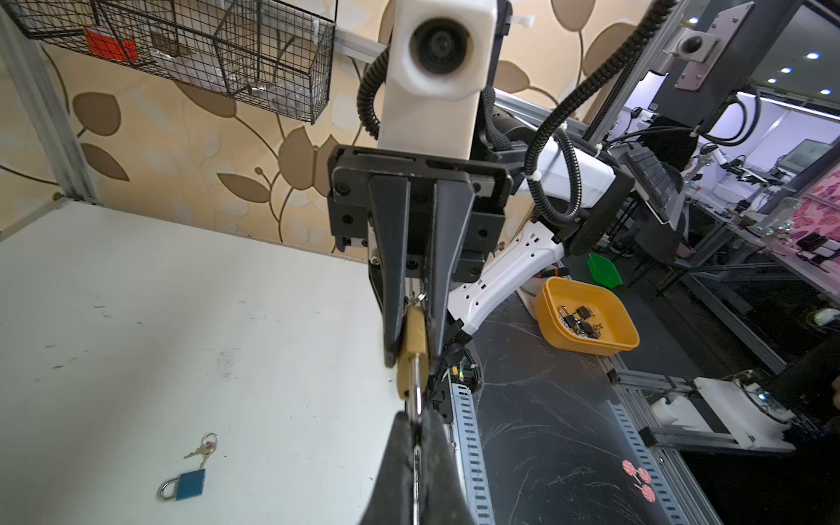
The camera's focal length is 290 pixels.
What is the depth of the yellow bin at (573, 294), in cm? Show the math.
Actual span ≈ 25.3 cm
Opposite edges: (535, 309), (634, 325)
Span in the image = √((634 − 535)² + (325 − 309)²) = 100 px
Depth = focal length × actual span / span in the image = 290 × 25.3 / 100 = 73.4 cm
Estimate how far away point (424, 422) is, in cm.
8.6
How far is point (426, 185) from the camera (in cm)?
14.5
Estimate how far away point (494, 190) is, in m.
0.169
